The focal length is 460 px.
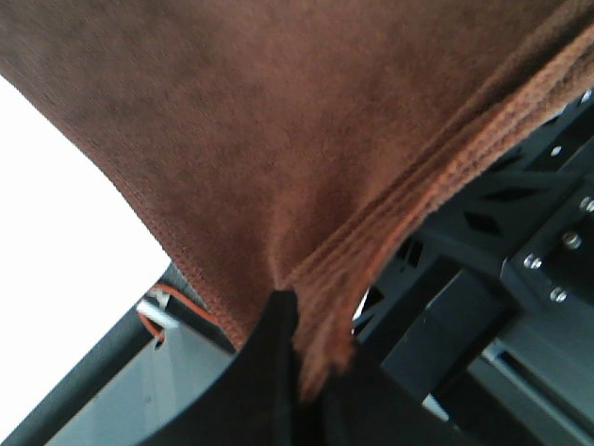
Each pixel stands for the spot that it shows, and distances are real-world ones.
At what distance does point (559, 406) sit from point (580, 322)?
0.355 ft

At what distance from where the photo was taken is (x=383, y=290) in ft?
1.478

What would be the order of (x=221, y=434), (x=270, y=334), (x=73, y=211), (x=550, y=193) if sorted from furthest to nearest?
(x=550, y=193) > (x=73, y=211) > (x=270, y=334) > (x=221, y=434)

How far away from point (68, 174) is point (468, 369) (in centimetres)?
36.6

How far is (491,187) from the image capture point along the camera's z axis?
1.335 feet

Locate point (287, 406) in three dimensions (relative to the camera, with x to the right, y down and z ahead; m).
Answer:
(-0.001, 0.027, 0.071)

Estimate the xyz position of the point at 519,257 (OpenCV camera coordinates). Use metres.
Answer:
(0.150, 0.023, 0.318)

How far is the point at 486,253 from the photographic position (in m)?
0.341

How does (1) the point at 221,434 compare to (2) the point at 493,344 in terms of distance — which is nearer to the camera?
(1) the point at 221,434

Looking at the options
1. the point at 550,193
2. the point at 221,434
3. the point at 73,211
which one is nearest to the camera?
the point at 221,434

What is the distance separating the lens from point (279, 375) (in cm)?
8.0

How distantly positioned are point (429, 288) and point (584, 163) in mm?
164

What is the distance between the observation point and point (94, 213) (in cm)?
24.1

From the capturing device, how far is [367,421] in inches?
2.63

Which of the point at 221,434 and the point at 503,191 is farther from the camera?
the point at 503,191

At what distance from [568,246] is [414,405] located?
0.292 m

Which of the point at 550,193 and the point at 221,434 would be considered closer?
the point at 221,434

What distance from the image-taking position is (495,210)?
1.224 ft

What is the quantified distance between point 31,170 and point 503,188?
1.125ft

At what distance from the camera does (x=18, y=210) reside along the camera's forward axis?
0.229 meters

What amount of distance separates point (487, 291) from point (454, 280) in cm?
3.3

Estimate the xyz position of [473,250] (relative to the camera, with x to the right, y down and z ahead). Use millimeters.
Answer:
(134, 21, 357)

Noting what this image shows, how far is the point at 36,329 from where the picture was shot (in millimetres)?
255
